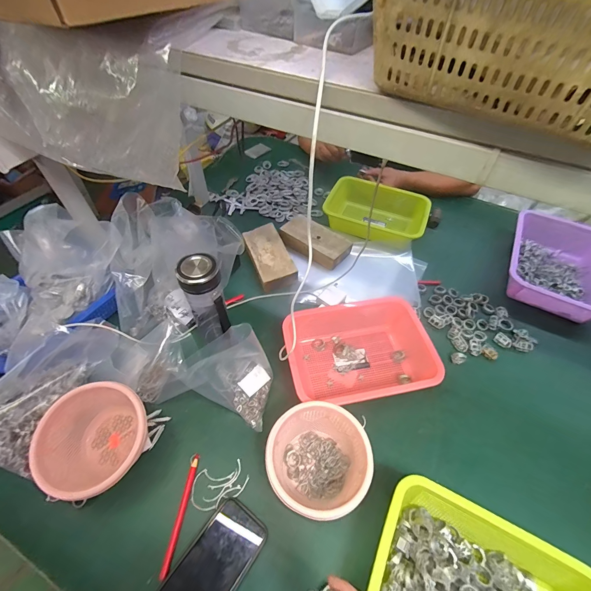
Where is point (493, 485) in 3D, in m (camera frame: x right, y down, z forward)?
(0.330, 0.317, 0.519)

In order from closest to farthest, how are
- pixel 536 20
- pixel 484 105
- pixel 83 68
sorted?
pixel 536 20 < pixel 484 105 < pixel 83 68

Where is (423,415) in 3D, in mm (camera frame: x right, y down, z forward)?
(234, 218, 568)

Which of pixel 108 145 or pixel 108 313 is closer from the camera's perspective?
pixel 108 145

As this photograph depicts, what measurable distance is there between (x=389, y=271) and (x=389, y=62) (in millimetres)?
558

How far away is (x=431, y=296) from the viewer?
726 mm

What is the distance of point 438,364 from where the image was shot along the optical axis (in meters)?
0.551

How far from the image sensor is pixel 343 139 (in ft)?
1.012

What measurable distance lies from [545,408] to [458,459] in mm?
213

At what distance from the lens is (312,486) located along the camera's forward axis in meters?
0.484

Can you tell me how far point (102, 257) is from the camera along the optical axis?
22.76 inches

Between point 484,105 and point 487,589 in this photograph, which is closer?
point 484,105

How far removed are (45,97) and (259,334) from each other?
48.8 centimetres

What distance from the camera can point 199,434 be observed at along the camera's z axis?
536 millimetres

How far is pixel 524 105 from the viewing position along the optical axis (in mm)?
210

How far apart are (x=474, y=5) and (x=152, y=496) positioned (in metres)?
0.646

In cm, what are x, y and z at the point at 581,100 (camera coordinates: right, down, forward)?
(17.6, -12.0, 19.2)

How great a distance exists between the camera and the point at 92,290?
0.595 metres

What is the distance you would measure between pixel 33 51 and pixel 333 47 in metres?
0.358

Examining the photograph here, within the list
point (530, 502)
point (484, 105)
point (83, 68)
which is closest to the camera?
point (484, 105)

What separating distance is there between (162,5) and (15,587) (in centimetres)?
136.4

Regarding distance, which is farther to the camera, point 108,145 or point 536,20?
point 108,145

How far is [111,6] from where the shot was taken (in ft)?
0.917
